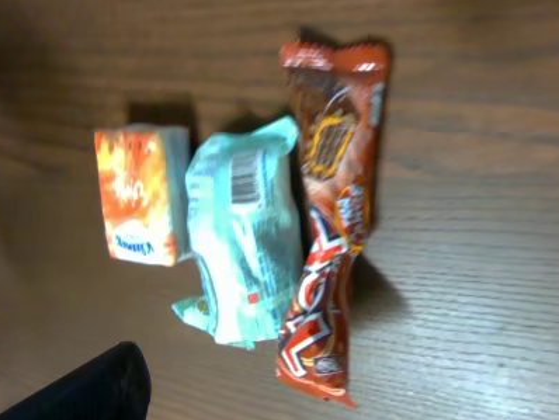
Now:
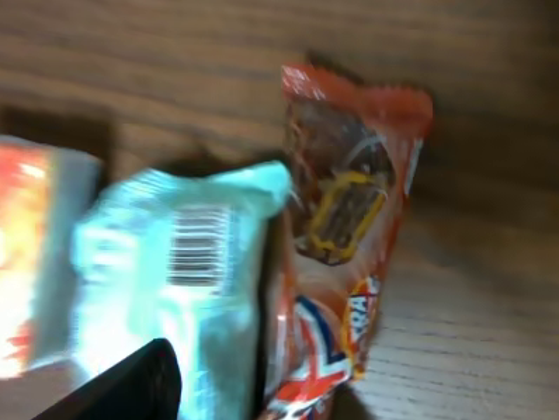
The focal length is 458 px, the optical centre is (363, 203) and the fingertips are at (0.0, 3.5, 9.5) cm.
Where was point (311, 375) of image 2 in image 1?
[319, 249]
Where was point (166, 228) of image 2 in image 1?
[227, 171]
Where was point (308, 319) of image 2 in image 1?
[314, 215]
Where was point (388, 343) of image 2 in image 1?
[386, 227]
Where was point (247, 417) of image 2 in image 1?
[297, 278]
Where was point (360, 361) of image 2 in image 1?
[356, 239]
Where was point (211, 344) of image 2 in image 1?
[265, 237]
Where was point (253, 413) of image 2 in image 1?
[299, 275]
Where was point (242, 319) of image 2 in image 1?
[283, 219]
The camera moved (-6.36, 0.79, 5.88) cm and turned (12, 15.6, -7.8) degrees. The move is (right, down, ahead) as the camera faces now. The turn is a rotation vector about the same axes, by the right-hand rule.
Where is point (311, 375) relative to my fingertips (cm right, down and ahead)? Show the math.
Same point in image 1: (319, 249)
Lens distortion: small
Corrected for the turn = (319, 249) rotated by (-12, -15.6, 7.8) degrees = (167, 340)
Shift in x = 167 - 311 = -144 px
Pixels from centre = 167 - 363 = -196 px
Depth = (focal length × move right - pixels from centre × move ahead) / shift = (458 × (-6.36) - (-196) × 5.88) / (-144) = (-2912.88 - (-1152.48)) / (-144) = -1760.4 / (-144) = 12.2 cm
Right of the camera = (x - centre x) × depth / focal length = (311 - 363) × 12.2 / 458 = -1.4 cm
Down from the camera = (y - centre y) × depth / focal length = (375 - 203) × 12.2 / 458 = 4.6 cm
Offset = (right, down, depth) - fingertips = (-1.4, 4.6, 12.2) - (0.0, 3.5, 9.5) = (-1.4, 1.1, 2.7) cm
Between the fingers? no
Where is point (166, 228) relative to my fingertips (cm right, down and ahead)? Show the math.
Same point in image 1: (227, 171)
Lens distortion: small
Corrected for the turn = (227, 171) rotated by (-12, -15.6, 7.8) degrees = (74, 240)
Shift in x = 74 - 166 = -92 px
Pixels from centre = 74 - 363 = -289 px
Depth = (focal length × move right - pixels from centre × move ahead) / shift = (458 × (-6.36) - (-289) × 5.88) / (-92) = (-2912.88 - (-1699.32)) / (-92) = -1213.56 / (-92) = 13.2 cm
Right of the camera = (x - centre x) × depth / focal length = (166 - 363) × 13.2 / 458 = -5.7 cm
Down from the camera = (y - centre y) × depth / focal length = (228 - 203) × 13.2 / 458 = 0.7 cm
Offset = (right, down, depth) - fingertips = (-5.7, 0.7, 13.2) - (0.0, 3.5, 9.5) = (-5.7, -2.8, 3.7) cm
Between the fingers? no
